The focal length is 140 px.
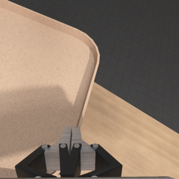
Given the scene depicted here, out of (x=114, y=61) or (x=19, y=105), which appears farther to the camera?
(x=114, y=61)

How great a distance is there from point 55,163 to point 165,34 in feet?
1.177

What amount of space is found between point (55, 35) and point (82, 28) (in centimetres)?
6.0

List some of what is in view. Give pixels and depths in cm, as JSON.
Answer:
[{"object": "tray", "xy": [18, 84], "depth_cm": 18.6}]

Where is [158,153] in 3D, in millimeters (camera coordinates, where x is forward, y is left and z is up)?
(206, -96, -90)

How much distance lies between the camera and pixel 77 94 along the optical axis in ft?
0.675

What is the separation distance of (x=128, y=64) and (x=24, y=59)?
178 millimetres

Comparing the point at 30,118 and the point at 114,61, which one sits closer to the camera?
the point at 30,118

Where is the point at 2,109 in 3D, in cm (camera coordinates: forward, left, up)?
(16.7, 10.6, -2.4)

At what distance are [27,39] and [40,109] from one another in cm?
11.9

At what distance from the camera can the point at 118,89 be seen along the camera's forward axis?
9.25 inches

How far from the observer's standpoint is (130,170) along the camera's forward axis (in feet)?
0.608

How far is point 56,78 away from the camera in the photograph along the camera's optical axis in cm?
20.7

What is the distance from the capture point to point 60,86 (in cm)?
20.3

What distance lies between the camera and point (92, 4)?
0.315 metres

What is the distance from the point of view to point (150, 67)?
10.94 inches

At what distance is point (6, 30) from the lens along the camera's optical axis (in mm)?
218
